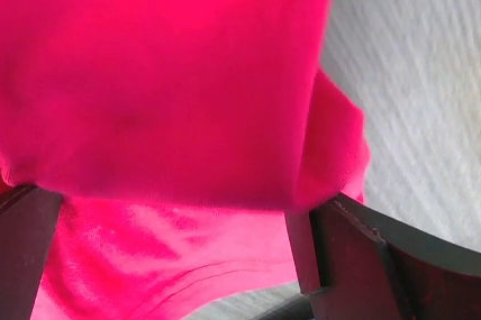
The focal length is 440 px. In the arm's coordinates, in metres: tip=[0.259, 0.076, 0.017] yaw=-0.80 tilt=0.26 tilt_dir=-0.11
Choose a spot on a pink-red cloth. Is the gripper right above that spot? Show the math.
Pink-red cloth: at (96, 30)
Going straight down, the gripper lands at: (167, 179)
Error right in the image ≈ -0.018 m
Error up in the image ≈ 0.055 m
Image right, in the arm's axes = (cos(yaw), sin(yaw)) = (cos(-0.80), sin(-0.80)) = (0.697, -0.717)
Image up, in the arm's axes = (-sin(yaw), cos(yaw)) = (0.717, 0.697)
Move = error right * image right + error up * image up = -0.018 * (0.697, -0.717) + 0.055 * (0.717, 0.697) = (0.027, 0.051) m
New position = tip + move = (0.259, 0.076) + (0.027, 0.051) = (0.286, 0.127) m
Length of the move = sqrt(0.027^2 + 0.051^2) = 0.058 m
Lined up (within 0.02 m)? 0.058 >= 0.02, so no
